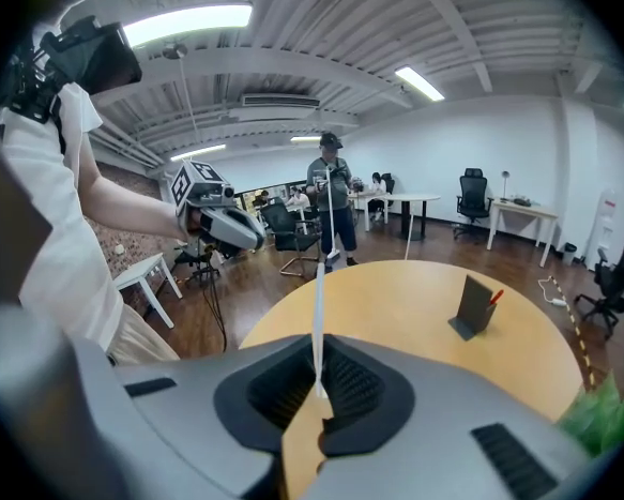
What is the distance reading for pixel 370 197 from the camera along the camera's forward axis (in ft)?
10.35

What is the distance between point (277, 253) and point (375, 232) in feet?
6.70

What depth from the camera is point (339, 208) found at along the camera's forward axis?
1756 mm

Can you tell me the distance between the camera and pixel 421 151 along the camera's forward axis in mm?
2765

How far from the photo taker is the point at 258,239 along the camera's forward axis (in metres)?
0.23

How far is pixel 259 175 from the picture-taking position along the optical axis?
4737 millimetres

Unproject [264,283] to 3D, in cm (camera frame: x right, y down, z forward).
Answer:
(-66.9, 47.0, 221.8)

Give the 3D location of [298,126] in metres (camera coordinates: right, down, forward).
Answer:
(-0.445, -3.676, 4.133)

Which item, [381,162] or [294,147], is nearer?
[381,162]

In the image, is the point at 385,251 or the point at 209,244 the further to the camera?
the point at 385,251

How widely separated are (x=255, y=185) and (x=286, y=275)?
377.3 cm

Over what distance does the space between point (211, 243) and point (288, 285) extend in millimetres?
1846

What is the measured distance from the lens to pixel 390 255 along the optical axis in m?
2.25

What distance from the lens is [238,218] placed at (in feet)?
0.88

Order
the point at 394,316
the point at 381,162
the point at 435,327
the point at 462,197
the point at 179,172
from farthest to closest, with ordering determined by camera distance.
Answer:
the point at 381,162 → the point at 462,197 → the point at 394,316 → the point at 435,327 → the point at 179,172

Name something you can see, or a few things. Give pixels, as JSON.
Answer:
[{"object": "thin white card", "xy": [319, 301]}, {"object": "person", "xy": [328, 198]}]

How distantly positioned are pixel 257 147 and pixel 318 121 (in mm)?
1863

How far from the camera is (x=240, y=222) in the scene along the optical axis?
267 mm
